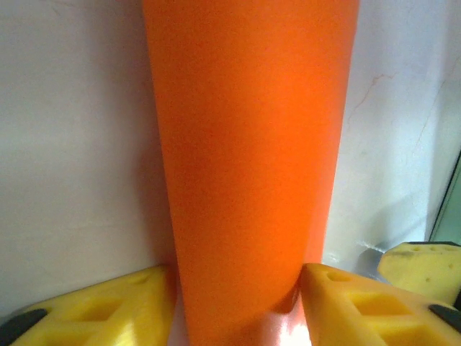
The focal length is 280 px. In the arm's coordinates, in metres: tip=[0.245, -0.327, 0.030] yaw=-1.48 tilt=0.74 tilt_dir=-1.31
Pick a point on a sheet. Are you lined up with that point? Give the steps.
Sheet: pixel (252, 130)
Spot straight below the gripper: (235, 278)
Gap right in the picture ≈ -0.006 m, after correcting for the viewing angle (in raw pixels, the point is right of the landing spot)
Gap up in the picture ≈ 0.051 m
Picture right, in the arm's axes = (cos(yaw), sin(yaw)) = (cos(-1.48), sin(-1.48)) = (0.091, -0.996)
Picture up, in the arm's axes = (-sin(yaw), cos(yaw)) = (0.996, 0.091)
Move = gap right × picture right + gap up × picture up = -0.006 × (0.091, -0.996) + 0.051 × (0.996, 0.091) = (0.050, 0.011) m
Target = tip + move = (0.245, -0.327) + (0.050, 0.011) = (0.295, -0.316) m
Distance to move = √(0.050² + 0.011²) = 0.051 m
Lined up (within 0.02 m)? 0.051 ≥ 0.02, so no
